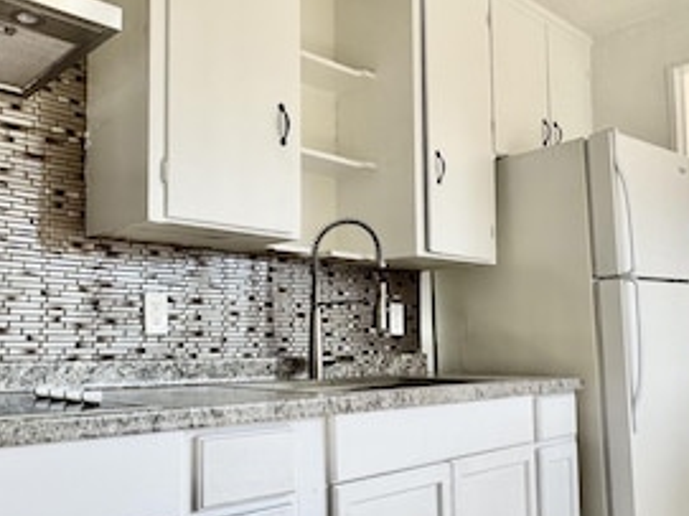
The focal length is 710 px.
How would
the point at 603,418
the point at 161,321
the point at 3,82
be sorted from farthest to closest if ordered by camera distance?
the point at 603,418, the point at 161,321, the point at 3,82

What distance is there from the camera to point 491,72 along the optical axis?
2.91 m

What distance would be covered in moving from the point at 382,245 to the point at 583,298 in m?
0.70

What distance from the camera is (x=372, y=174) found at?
2.57 m

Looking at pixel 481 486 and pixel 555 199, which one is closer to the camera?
pixel 481 486

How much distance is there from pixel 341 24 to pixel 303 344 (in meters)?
1.21

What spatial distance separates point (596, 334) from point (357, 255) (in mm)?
840

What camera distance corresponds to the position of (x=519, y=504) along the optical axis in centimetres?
215

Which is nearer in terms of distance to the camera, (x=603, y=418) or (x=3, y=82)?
(x=3, y=82)

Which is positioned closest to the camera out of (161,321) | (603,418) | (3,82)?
(3,82)

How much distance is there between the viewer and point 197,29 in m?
1.80

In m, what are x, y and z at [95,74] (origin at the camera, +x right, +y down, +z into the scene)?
(-0.68, -0.49, 1.85)

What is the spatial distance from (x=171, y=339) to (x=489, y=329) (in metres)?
1.35

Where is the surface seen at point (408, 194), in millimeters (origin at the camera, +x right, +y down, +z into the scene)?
(190, -207, 2471)

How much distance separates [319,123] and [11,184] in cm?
126

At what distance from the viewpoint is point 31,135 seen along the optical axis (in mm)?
1726

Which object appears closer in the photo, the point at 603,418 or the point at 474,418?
the point at 474,418

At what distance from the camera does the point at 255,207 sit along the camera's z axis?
1893 mm

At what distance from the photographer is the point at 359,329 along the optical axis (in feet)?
8.78

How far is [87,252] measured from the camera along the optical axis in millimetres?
1806

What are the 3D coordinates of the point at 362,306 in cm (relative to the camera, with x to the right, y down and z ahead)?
(5, 19, 271)

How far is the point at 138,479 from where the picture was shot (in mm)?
1134

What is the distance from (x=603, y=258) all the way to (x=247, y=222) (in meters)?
1.30
